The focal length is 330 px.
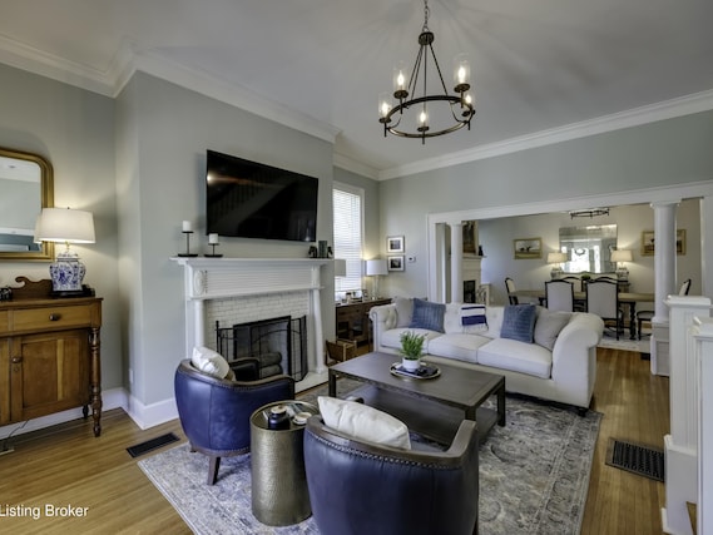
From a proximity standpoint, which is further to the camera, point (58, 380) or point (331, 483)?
point (58, 380)

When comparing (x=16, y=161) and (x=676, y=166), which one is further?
(x=676, y=166)

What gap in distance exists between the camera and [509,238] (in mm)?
9121

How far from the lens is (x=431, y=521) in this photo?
112 centimetres

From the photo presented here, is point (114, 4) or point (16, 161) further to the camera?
point (16, 161)

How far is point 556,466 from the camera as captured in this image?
2.27 m

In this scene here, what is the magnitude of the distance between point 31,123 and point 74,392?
2.32 m

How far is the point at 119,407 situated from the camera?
3163 mm

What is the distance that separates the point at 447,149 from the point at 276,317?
12.4 ft

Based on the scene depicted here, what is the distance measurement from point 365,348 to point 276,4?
457 centimetres

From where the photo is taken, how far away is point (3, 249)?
263cm

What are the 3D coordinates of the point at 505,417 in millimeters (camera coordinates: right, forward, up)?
(1313, 2933, -1328)

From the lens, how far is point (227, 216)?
3323 mm

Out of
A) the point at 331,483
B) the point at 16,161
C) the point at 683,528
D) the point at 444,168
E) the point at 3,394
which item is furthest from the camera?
the point at 444,168

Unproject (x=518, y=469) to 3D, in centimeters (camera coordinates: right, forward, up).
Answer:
(109, 225, -136)

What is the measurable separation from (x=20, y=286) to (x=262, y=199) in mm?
2214

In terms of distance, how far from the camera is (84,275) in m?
2.78

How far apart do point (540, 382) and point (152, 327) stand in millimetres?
3633

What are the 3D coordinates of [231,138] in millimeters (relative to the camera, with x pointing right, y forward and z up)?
(-1333, 3438, 1369)

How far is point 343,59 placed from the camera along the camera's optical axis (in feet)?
9.77

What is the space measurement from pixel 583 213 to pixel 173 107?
8.26 m

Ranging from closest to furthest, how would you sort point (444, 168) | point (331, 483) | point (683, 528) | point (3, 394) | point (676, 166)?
point (331, 483) → point (683, 528) → point (3, 394) → point (676, 166) → point (444, 168)

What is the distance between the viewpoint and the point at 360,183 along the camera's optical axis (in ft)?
19.8
